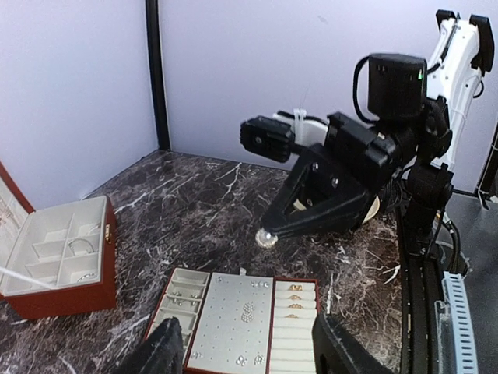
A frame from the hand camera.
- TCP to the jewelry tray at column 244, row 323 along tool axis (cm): 14.4
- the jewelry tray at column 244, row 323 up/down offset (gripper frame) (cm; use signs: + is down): 18.6
